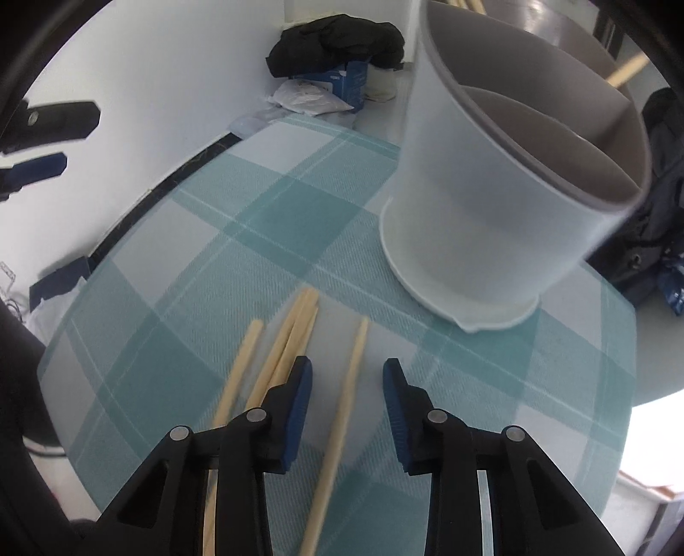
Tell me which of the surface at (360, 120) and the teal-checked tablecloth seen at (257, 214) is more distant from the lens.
the surface at (360, 120)
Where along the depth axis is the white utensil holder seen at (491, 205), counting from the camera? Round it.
about 7 cm
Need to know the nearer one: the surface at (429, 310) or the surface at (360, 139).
the surface at (429, 310)
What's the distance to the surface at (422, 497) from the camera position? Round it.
about 10 cm
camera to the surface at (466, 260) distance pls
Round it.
about 10 cm
